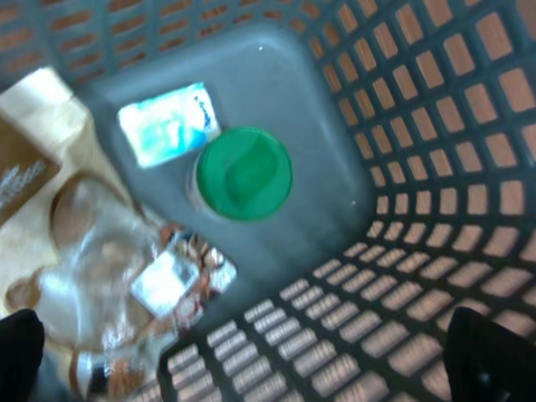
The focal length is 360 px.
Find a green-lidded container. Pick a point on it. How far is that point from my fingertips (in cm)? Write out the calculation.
Where the fingertips would meet: at (229, 330), depth: about 9.5 cm
Green-lidded container: at (242, 174), depth: about 24.7 cm
Forward = object depth - fingertip depth = 24.7 - 9.5 = 15.2 cm
Right of the fingertips: about 0.8 cm
Down from the fingertips: about -5.2 cm
Distance = sqrt(forward^2 + right^2 + down^2) = sqrt(15.2^2 + 0.8^2 + (-5.2)^2) = 16.1 cm
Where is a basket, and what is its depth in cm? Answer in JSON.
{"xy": [452, 76], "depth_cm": 23.9}
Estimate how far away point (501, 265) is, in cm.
21.3
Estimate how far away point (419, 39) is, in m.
0.25
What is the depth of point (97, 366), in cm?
26.8
